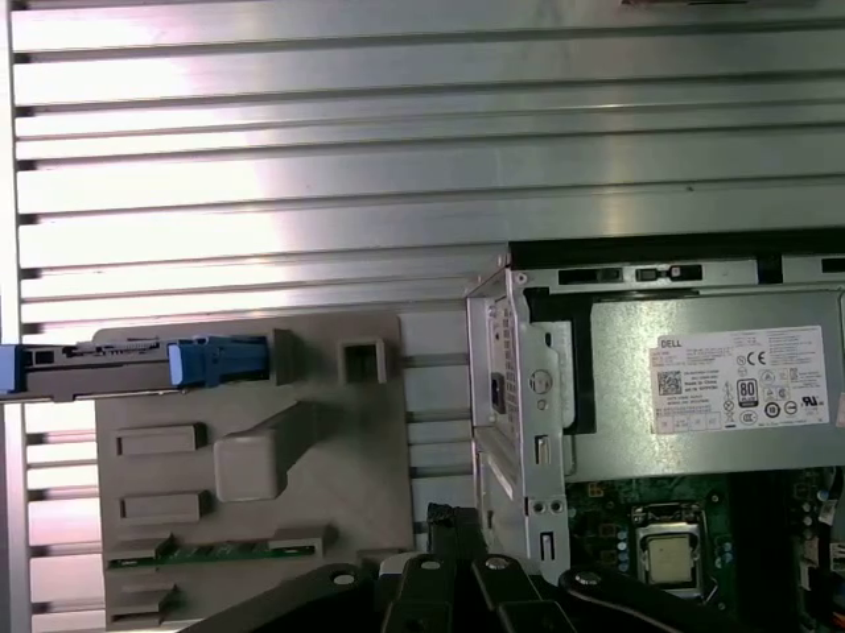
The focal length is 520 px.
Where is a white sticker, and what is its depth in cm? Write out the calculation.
Position in the image: (749, 379)
Edges: (735, 331), (742, 427)
Span in pixels = √((742 - 735)² + (427 - 331)²) = 96 px
Real span ≈ 4.1 cm
Distance = focal length × real span / span in pixels = 520 × 4.1 / 96 = 22.2 cm
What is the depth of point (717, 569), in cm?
35.8
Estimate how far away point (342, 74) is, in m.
0.384
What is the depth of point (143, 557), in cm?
34.1
